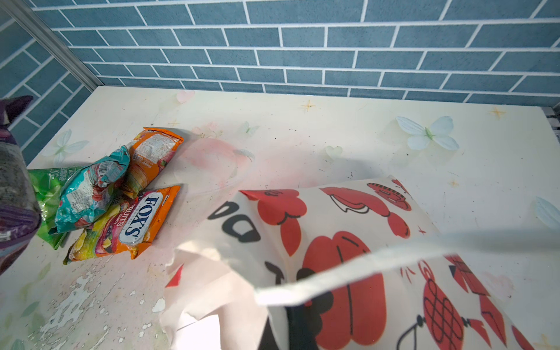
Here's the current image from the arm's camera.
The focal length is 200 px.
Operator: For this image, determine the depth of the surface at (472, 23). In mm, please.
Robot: 324
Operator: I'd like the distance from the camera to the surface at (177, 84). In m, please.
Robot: 0.576
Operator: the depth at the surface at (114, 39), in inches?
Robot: 19.5
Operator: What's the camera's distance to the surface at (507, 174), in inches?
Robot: 13.2
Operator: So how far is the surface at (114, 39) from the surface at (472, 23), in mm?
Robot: 760
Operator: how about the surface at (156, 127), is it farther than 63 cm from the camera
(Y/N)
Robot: N.
